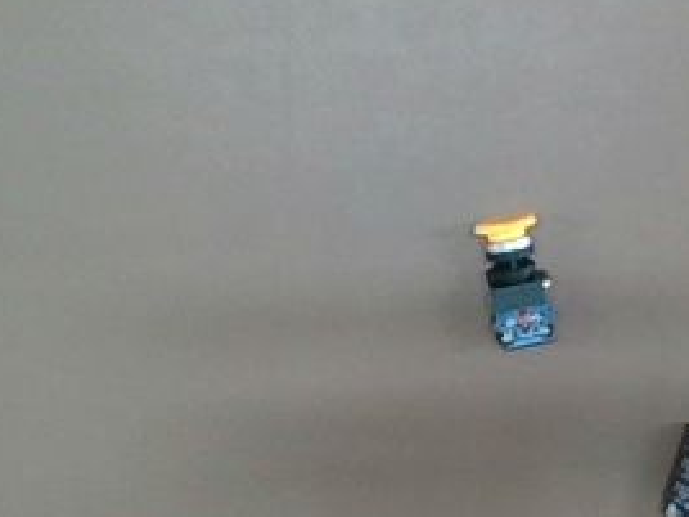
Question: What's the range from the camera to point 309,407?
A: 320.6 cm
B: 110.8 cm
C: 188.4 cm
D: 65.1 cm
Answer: D

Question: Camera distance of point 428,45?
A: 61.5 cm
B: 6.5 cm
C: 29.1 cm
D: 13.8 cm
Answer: A

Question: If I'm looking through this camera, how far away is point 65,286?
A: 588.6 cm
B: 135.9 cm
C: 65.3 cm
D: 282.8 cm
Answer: C

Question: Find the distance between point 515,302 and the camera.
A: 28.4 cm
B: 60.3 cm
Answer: B

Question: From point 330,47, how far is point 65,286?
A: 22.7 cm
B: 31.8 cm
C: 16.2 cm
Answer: A

